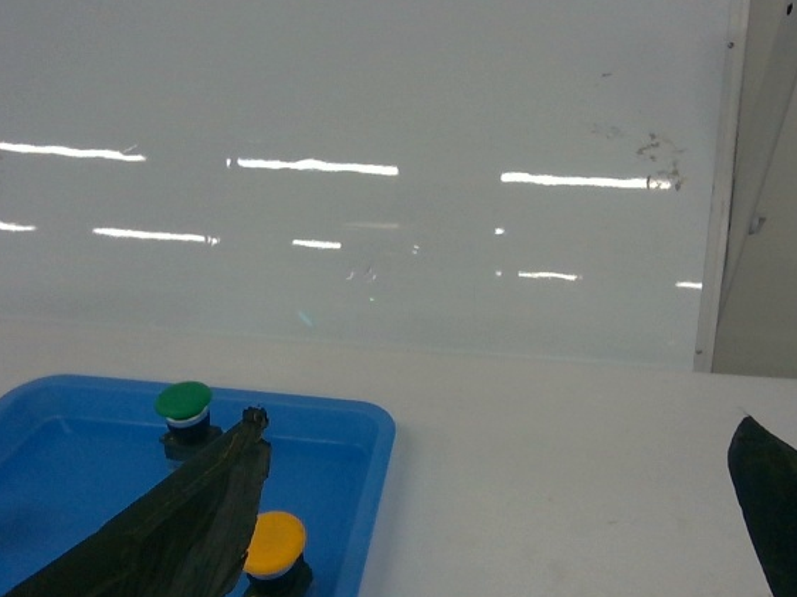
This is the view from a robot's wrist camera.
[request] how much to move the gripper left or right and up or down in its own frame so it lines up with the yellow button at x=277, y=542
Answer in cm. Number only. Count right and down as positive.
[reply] -10.1, 19.1
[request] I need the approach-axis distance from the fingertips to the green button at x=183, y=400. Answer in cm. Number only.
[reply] 23.9
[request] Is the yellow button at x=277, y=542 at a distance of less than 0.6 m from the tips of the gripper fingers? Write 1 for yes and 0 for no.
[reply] 1
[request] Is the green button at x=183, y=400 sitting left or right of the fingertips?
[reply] left
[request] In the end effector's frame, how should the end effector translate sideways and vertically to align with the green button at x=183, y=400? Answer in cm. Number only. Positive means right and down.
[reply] -19.7, 18.6
